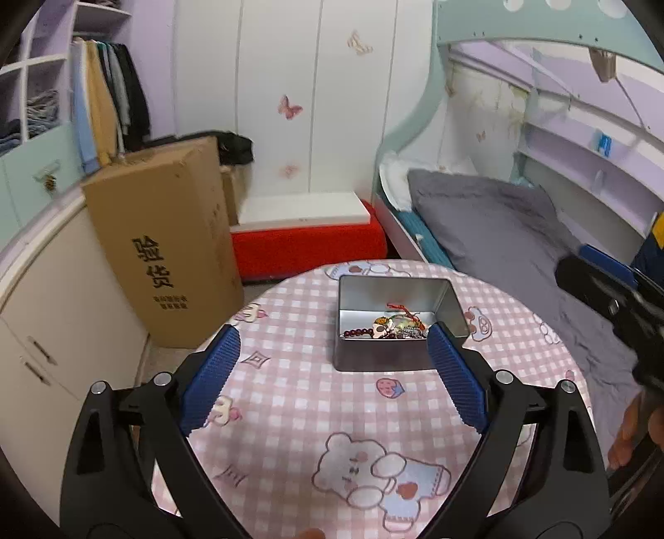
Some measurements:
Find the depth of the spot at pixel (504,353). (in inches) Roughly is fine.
11 inches.

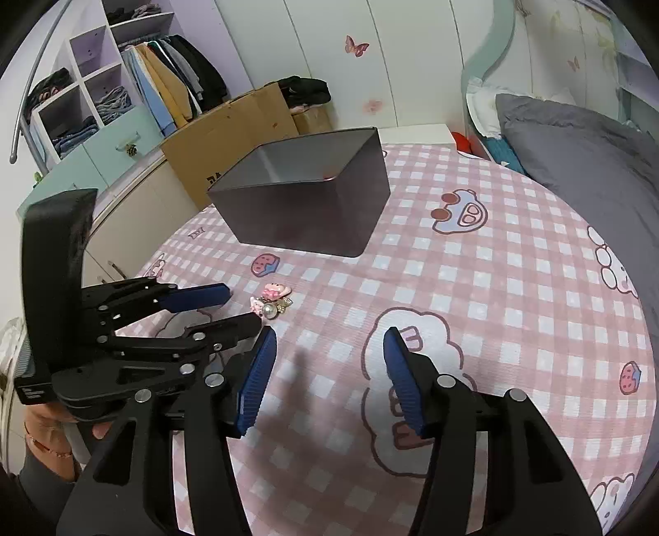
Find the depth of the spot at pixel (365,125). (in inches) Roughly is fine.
48 inches.

